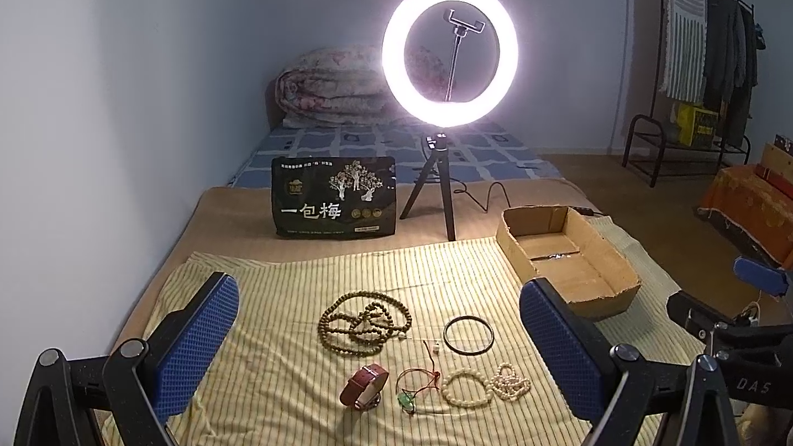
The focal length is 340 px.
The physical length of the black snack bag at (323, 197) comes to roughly 235 millimetres.
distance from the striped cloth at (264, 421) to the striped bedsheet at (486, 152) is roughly 1051 millimetres
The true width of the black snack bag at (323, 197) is 154 millimetres.
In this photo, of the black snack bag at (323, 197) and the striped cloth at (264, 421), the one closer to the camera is the striped cloth.
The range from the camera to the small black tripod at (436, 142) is 625 millimetres.
